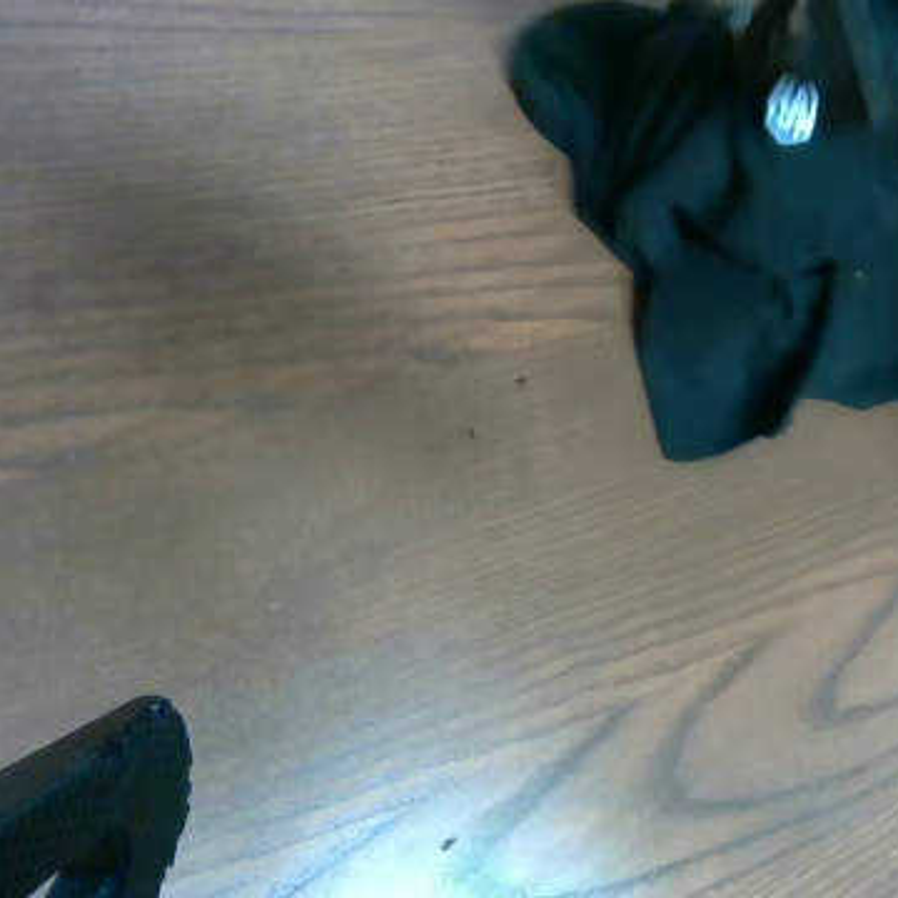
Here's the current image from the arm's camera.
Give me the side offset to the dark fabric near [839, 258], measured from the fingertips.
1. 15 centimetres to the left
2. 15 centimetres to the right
2
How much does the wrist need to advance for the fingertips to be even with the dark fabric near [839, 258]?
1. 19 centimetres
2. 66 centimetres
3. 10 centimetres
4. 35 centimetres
4
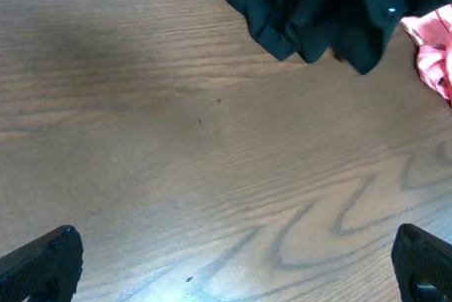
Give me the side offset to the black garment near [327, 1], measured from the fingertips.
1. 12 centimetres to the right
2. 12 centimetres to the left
1
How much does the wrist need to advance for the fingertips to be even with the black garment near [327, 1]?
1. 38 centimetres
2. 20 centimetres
1
